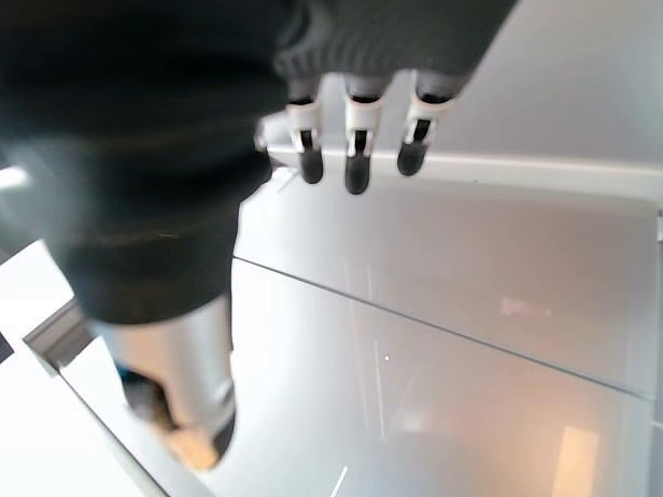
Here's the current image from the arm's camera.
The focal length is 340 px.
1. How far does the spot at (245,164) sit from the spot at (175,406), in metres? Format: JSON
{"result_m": 0.062}
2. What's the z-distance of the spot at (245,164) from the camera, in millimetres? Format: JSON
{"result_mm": 67}
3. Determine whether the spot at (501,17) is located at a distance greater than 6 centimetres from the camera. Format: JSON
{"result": true}
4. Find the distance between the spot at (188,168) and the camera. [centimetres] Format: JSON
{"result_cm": 6.0}
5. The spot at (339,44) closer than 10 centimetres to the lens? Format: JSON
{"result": true}
